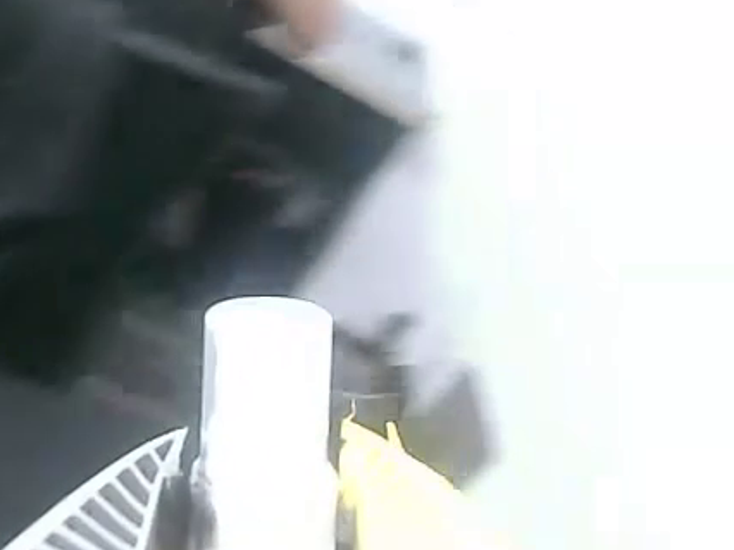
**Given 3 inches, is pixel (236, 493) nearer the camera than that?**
Nope.

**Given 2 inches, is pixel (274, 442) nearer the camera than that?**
Nope.

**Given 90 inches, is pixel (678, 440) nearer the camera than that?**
Yep.

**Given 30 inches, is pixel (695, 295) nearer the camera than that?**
Nope.

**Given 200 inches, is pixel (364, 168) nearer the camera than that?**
Yep.

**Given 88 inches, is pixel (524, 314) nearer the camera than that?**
Yep.

